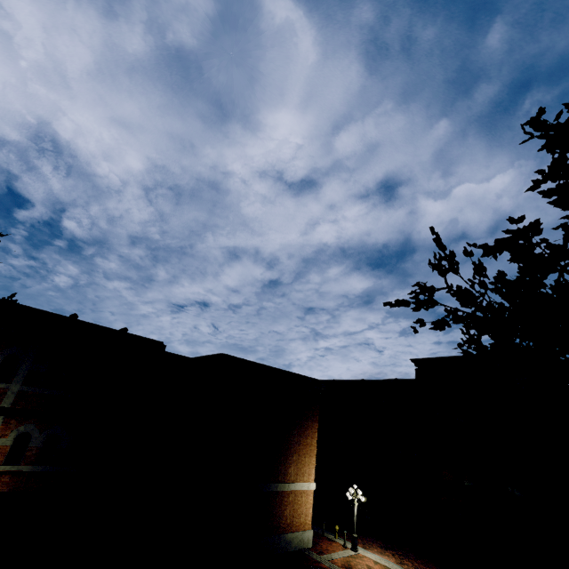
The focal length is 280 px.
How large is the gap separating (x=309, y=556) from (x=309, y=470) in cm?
443

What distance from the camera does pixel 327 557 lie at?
1736 cm

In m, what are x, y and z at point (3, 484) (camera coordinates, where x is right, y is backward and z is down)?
(-10.67, -10.79, 7.57)

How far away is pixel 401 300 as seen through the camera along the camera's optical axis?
4.54 m

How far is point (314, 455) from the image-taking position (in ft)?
68.2

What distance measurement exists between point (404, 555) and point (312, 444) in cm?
945

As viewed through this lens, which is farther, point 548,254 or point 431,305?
point 431,305

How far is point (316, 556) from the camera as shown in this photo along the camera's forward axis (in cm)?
1738

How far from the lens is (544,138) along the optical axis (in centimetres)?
233

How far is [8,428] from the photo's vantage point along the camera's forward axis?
11.2 m

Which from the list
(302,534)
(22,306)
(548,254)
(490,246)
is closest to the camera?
(548,254)

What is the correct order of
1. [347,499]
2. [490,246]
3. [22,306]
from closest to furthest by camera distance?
[490,246] → [22,306] → [347,499]

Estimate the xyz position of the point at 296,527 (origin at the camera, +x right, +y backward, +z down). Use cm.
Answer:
(78, -1839, 1572)

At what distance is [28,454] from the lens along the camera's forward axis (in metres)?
11.4

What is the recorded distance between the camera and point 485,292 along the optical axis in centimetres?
369

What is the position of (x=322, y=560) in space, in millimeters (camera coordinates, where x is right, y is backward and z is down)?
(2245, -16906, 16404)

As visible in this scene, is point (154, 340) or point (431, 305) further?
point (154, 340)

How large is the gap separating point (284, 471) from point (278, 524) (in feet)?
9.08

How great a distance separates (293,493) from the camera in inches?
744

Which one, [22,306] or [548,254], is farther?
[22,306]

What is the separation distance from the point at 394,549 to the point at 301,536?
300 inches

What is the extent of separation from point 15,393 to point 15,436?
167 cm

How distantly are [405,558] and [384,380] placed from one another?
19714 mm
